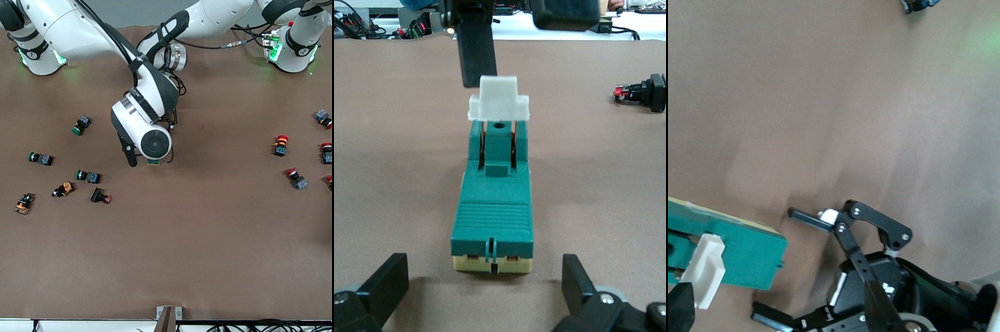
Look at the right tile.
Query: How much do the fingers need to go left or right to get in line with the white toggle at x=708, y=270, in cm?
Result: Left 3.8cm.
